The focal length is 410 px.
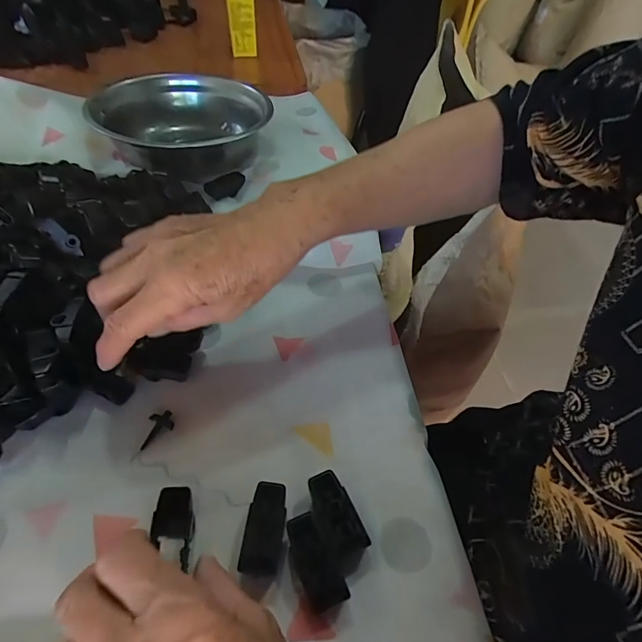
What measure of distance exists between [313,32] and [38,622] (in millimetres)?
1454

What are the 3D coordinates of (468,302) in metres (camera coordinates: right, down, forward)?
(0.171, -0.022, 0.481)

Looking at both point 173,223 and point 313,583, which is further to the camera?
point 173,223

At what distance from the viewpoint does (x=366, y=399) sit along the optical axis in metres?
0.33

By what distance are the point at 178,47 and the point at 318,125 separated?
0.41m

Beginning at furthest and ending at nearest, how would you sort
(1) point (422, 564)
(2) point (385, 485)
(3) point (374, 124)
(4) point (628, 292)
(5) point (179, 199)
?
(3) point (374, 124), (5) point (179, 199), (2) point (385, 485), (1) point (422, 564), (4) point (628, 292)

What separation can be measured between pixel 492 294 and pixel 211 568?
41.5cm

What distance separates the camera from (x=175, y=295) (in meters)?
0.24

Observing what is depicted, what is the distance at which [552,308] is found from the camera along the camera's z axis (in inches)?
46.23

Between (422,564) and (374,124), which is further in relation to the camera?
(374,124)

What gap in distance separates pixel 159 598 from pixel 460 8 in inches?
54.95

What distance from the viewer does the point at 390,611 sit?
0.24 meters

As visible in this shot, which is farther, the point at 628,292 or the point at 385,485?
the point at 385,485

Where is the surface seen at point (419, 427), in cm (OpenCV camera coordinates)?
(7.6, 8.2, 31.9)

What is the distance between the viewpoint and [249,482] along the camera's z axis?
0.923ft

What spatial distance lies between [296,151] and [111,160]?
0.22 meters

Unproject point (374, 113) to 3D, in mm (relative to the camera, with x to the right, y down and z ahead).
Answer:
(178, -696, 1392)

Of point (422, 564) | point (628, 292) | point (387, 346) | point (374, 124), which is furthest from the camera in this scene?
point (374, 124)

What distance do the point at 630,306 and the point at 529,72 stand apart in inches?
84.35

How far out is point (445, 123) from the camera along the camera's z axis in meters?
0.31

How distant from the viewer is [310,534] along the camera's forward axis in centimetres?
24.9

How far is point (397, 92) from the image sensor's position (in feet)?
4.51

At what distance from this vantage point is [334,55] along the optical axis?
110.6 centimetres
